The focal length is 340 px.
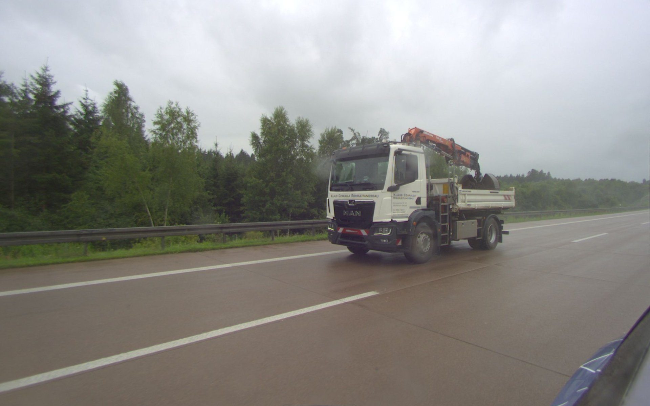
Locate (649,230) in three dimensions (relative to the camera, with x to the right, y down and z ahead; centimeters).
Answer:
(1657, 155, 1695)

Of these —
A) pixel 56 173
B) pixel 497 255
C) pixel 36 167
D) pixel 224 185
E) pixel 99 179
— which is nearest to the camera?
pixel 497 255

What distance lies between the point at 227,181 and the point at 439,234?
29231 millimetres

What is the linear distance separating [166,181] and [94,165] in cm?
672

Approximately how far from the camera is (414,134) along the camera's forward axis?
9.89 meters

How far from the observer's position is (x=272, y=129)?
30435 mm

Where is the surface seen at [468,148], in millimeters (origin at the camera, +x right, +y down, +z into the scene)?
(5250, -1725, 11967)

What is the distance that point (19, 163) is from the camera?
72.9 feet

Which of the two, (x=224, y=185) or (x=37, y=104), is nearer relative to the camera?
(x=37, y=104)

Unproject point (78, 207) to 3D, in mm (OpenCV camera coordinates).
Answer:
(-16315, 538, 22655)

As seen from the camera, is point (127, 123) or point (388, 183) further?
point (127, 123)

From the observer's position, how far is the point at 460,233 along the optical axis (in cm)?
955

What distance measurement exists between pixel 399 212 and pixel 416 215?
582 millimetres

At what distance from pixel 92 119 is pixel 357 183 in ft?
126

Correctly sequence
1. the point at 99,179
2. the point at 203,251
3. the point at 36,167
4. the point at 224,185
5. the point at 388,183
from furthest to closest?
the point at 224,185 > the point at 99,179 > the point at 36,167 > the point at 203,251 > the point at 388,183

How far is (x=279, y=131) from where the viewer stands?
108 ft

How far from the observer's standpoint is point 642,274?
6.83m

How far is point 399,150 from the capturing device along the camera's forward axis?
7934 mm

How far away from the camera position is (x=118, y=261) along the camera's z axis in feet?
28.5

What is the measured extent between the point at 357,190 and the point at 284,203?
21111mm

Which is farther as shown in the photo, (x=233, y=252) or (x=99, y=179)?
(x=99, y=179)

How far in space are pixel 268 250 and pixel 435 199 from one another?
5.07 meters

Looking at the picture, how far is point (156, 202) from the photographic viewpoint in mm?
24094
